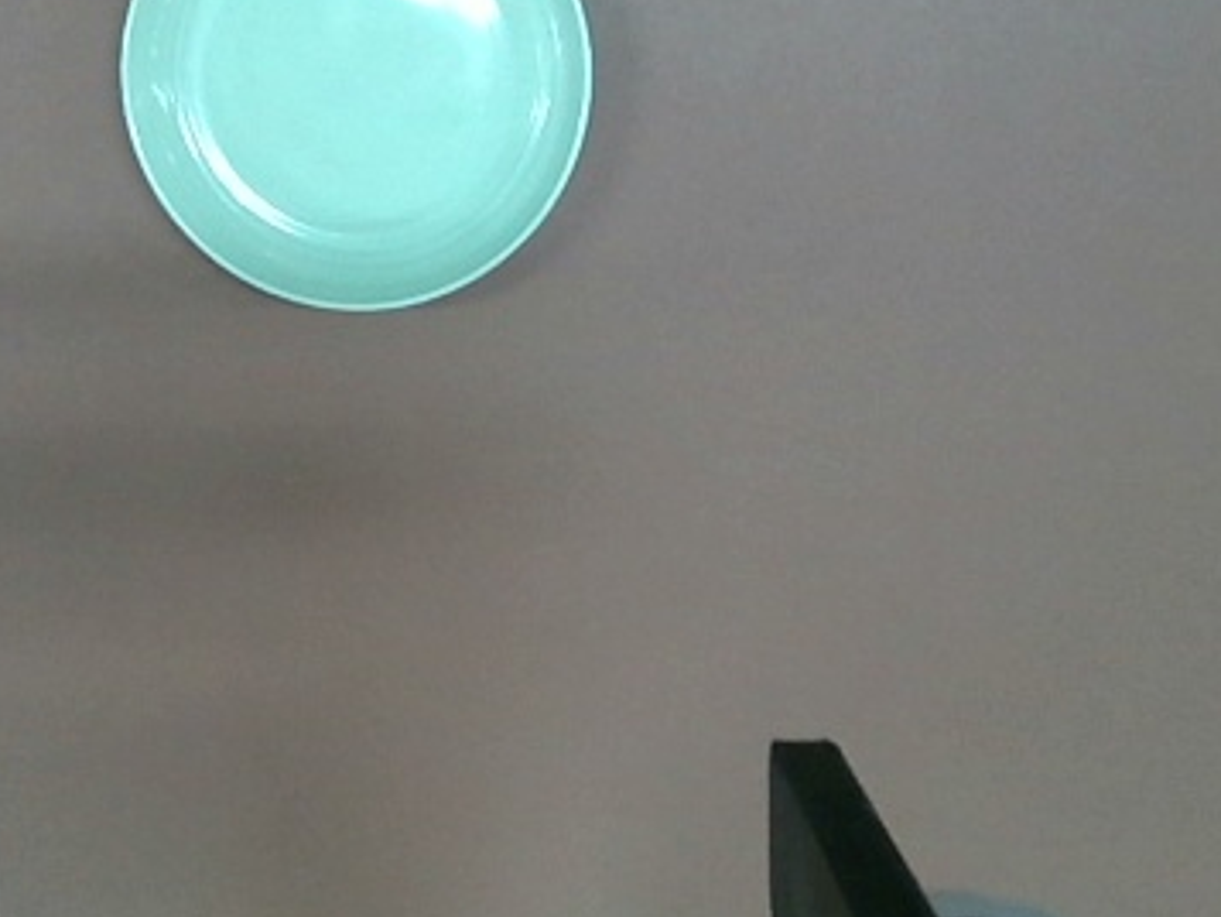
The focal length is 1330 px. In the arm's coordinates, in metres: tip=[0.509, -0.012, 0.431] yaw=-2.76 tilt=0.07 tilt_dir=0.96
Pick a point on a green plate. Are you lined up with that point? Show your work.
Green plate: pixel (357, 73)
Where the gripper would land: (485, 272)
Error right in the image ≈ -0.055 m
Error up in the image ≈ 0.089 m
Image right, in the arm's axes = (cos(yaw), sin(yaw)) = (cos(-2.76), sin(-2.76)) = (-0.928, -0.372)
Image up, in the arm's axes = (-sin(yaw), cos(yaw)) = (0.372, -0.928)
Move = error right × image right + error up × image up = -0.055 × (-0.928, -0.372) + 0.089 × (0.372, -0.928) = (0.084, -0.062) m
Target = tip + move = (0.509, -0.012) + (0.084, -0.062) = (0.593, -0.074) m
Distance to move = √(0.084² + (-0.062)²) = 0.104 m
Lined up (within 0.02 m)? 0.104 ≥ 0.02, so no
